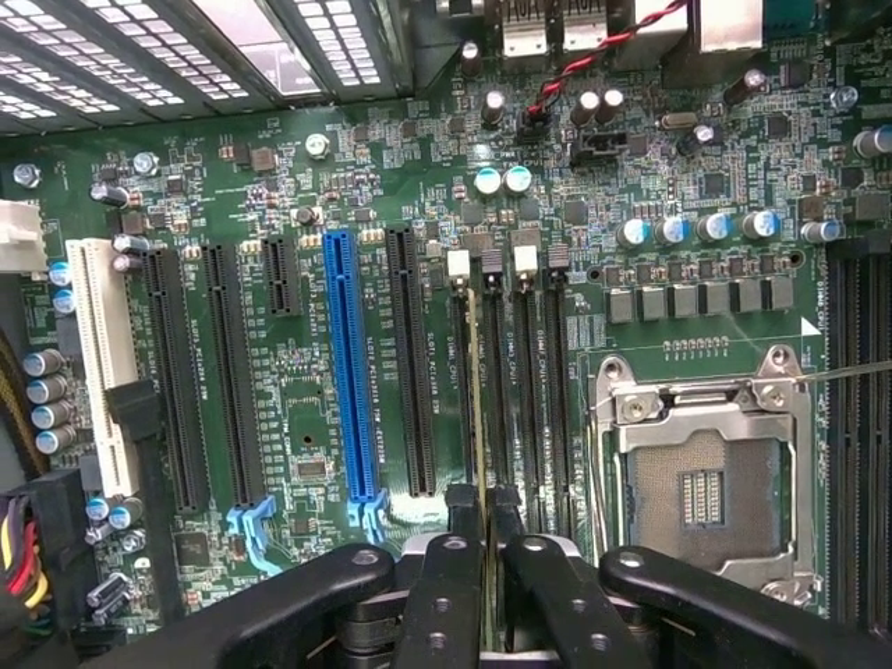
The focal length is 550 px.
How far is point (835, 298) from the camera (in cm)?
17.9
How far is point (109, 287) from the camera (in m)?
0.180
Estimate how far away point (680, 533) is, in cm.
18.9
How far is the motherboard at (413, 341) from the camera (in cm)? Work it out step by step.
Real size ≈ 26.5 cm
Edges: (62, 356), (835, 324)
Size in the image = √((835 − 62)² + (356 − 324)²) = 774 px
Distance from the camera = focal length × real size / size in the image = 550 × 26.5 / 774 = 18.8 cm
